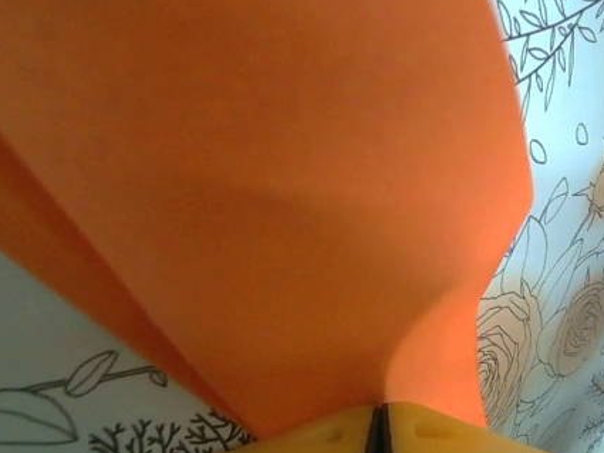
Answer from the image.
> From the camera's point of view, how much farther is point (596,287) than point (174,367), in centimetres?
6.5
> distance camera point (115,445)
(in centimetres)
6.7
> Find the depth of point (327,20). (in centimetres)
6.4
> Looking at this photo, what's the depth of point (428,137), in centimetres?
7.9
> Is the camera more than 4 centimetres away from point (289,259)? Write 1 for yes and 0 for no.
1
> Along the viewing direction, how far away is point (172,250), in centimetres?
6.2
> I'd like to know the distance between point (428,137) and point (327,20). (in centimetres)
2.4
